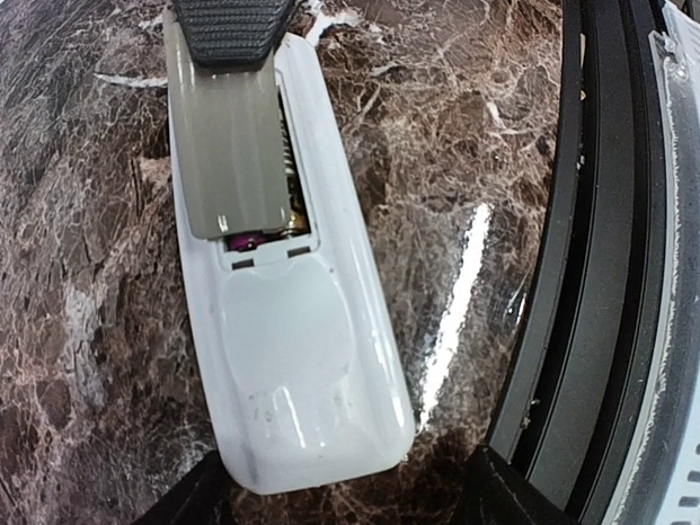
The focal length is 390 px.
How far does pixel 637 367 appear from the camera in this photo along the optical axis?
0.107m

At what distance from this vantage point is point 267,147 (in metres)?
0.080

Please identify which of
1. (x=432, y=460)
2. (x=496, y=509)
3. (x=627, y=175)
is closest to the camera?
(x=496, y=509)

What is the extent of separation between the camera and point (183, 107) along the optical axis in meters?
0.076

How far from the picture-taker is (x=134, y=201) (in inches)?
4.37

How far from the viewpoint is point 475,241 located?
0.114 meters

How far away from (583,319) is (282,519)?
0.366 ft

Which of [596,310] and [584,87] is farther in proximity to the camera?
[584,87]

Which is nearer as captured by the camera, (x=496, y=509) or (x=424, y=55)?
(x=496, y=509)

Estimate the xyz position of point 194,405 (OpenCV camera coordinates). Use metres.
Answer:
(-0.044, 0.040, 0.098)

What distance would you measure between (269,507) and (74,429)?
6.7cm

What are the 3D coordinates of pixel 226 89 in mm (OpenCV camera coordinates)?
(-26, -37, 74)

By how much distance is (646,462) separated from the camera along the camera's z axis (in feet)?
0.317

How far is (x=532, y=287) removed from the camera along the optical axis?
0.112 m

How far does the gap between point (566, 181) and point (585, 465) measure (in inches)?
3.86

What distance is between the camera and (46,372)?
96mm

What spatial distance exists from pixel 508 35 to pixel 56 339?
0.208 meters

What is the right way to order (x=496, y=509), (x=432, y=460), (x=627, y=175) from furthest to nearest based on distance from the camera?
(x=627, y=175), (x=432, y=460), (x=496, y=509)

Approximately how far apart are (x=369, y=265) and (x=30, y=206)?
0.412ft

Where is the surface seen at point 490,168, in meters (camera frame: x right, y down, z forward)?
(0.047, -0.031, 0.121)

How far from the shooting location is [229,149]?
3.07 inches

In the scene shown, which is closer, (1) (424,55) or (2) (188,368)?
(2) (188,368)

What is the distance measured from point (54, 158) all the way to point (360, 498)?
15.7 centimetres
